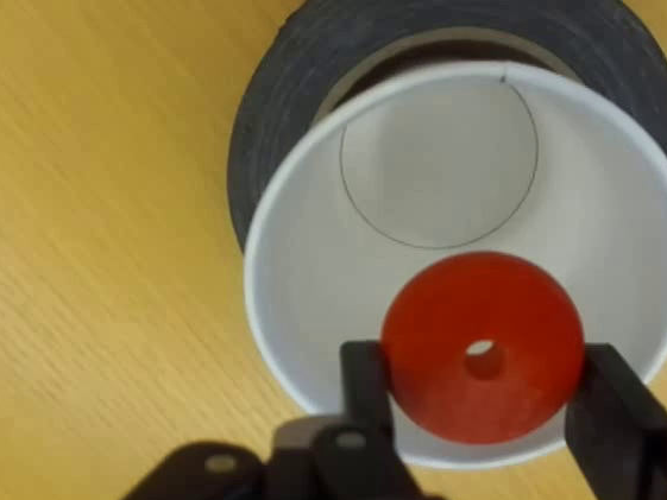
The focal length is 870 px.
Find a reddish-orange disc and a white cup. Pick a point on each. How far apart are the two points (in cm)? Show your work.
Reddish-orange disc: at (479, 324), depth ≈ 15.8 cm
White cup: at (479, 158), depth ≈ 26.3 cm
Difference in the image plane ≈ 4.9 cm
Depth difference = 26.3 − 15.8 = 10.5 cm
Distance = √(difference in the image plane² + depth difference²) = √(4.9² + 10.5²) = 11.6 cm
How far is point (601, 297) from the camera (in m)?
0.207
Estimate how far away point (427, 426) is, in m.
0.161
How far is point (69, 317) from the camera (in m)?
0.310
